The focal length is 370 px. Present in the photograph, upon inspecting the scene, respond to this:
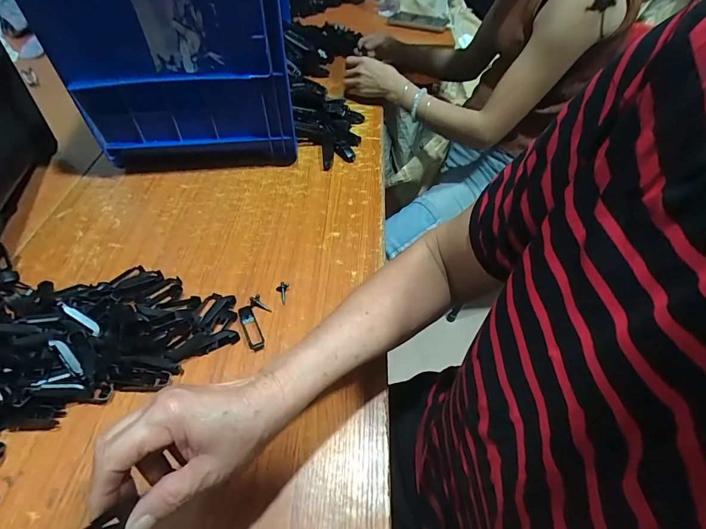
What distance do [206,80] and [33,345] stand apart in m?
0.384

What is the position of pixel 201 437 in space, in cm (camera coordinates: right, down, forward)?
(-10.1, 11.5, 24.8)

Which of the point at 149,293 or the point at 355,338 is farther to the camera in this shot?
the point at 149,293

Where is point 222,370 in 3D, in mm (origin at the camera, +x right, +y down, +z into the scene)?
(-143, 116, 411)

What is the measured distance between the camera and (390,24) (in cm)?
105.7

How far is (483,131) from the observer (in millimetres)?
697

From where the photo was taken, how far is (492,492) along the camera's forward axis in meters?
0.256

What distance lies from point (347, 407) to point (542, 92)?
612 millimetres

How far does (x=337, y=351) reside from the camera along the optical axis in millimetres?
315

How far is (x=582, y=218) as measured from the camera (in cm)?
22.1

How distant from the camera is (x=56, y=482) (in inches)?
13.31

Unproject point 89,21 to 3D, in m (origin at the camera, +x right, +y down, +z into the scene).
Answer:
(-0.319, -0.295, 0.453)

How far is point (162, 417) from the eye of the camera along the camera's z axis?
0.243 metres

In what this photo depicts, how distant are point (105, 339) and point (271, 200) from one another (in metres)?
0.293

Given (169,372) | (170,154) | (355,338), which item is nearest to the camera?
(355,338)

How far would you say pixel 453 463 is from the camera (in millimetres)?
324

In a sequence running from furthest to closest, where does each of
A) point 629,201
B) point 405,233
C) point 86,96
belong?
point 405,233 → point 86,96 → point 629,201

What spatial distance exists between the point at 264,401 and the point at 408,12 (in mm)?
1150

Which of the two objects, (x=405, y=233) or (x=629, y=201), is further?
(x=405, y=233)

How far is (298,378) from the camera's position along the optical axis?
293mm

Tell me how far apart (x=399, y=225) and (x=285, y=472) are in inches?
21.73

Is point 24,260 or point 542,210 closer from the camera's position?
point 542,210

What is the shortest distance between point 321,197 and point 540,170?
382 millimetres
